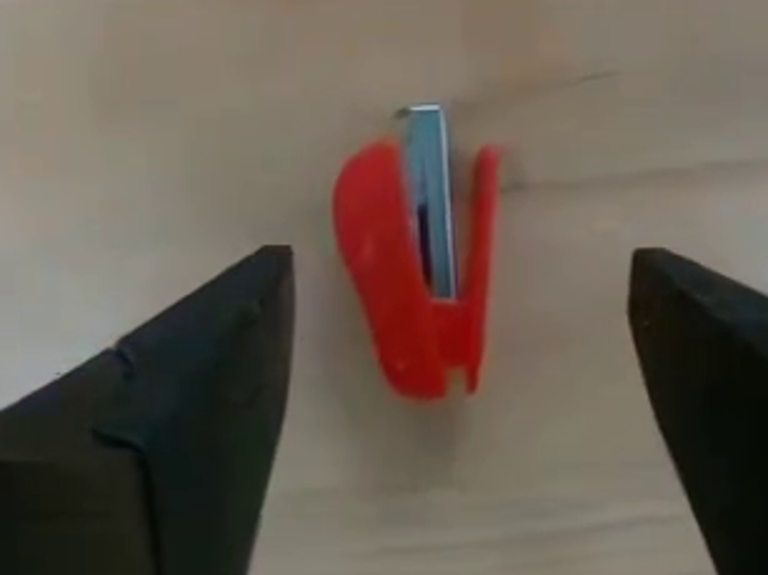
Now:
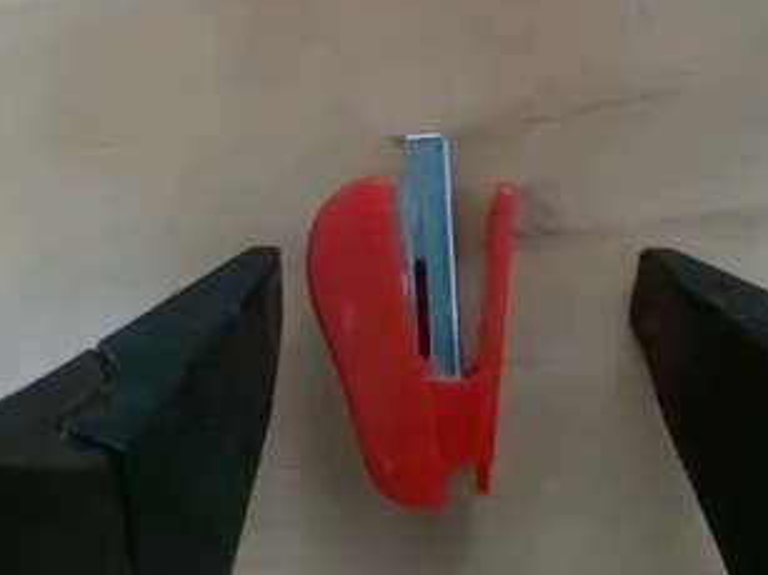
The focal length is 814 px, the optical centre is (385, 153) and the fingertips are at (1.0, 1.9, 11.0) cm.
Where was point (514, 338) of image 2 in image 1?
[498, 268]
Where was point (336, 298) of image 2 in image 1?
[357, 235]
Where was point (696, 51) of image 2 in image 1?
[639, 42]
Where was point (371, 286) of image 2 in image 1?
[385, 229]
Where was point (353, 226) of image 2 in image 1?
[369, 181]
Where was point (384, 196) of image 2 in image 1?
[394, 157]
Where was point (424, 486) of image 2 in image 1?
[427, 383]
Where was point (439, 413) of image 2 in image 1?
[439, 327]
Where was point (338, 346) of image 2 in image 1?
[361, 271]
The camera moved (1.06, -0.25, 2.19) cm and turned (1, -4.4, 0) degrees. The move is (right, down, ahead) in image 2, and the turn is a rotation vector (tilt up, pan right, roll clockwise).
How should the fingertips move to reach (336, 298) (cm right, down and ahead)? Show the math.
Match in image 1: (357, 235)
Lens distortion: small
With the camera's turn undone = (357, 235) rotated by (-1, 4.4, 0) degrees = (420, 249)
Shift in x = 420 − 336 = 84 px
Pixels from centre = 420 − 385 = 35 px
Depth = (focal length × move right − pixels from centre × move ahead) ÷ shift = (814 × 1.06 − 35 × 2.19) ÷ 84 = (862.84 − 76.65) ÷ 84 = 786.19 ÷ 84 = 9.4 cm
Right of the camera = (x − centre x) × depth ÷ focal length = (336 − 385) × 9.4 ÷ 814 = -0.6 cm
Down from the camera = (y − centre y) × depth ÷ focal length = (298 − 153) × 9.4 ÷ 814 = 1.7 cm
Offset = (right, down, depth) − fingertips = (-0.6, 1.7, 9.4) − (1.0, 1.9, 11.0) = (-1.6, -0.2, -1.6) cm
Between the fingers? yes
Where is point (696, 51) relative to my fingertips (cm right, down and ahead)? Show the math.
Match in image 1: (639, 42)
Lens distortion: small, but the shift is too small to rely on once the turn is undone
Estimated depth ≈ 11.0 cm
Right of the camera = (x − centre x) × depth ÷ focal length = (696 − 385) × 11.0 ÷ 814 = 4.2 cm
Down from the camera = (y − centre y) × depth ÷ focal length = (51 − 153) × 11.0 ÷ 814 = -1.4 cm
Offset = (right, down, depth) − fingertips = (4.2, -1.4, 11.0) − (1.0, 1.9, 11.0) = (3.2, -3.3, 0.0) cm
Between the fingers? no
